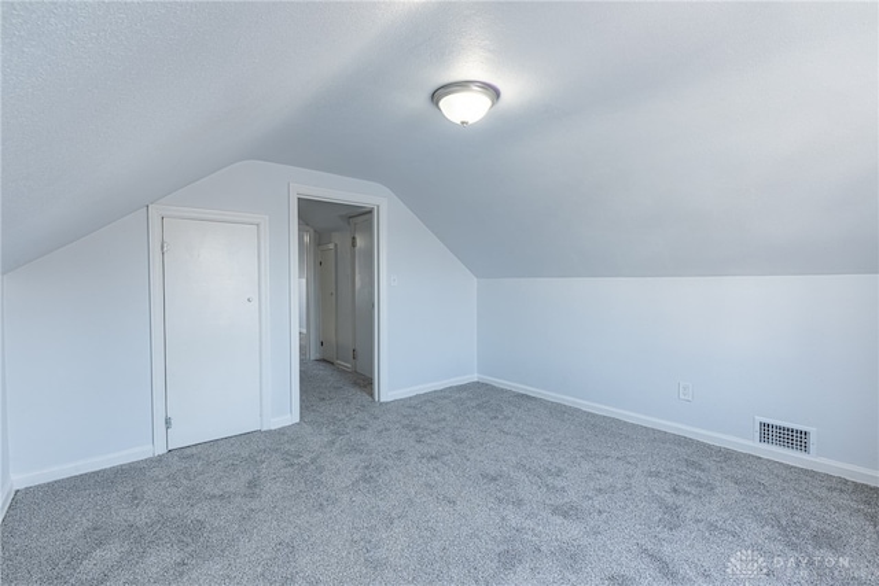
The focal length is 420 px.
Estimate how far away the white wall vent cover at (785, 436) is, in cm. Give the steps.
Edges: (754, 429), (814, 442)
True size ≈ 38.7 cm
Apparent size = sqrt((814 - 754)^2 + (442 - 429)^2) = 61 px
Distance = focal length * true size / apparent size = 420 * 38.7 / 61 = 266.5 cm
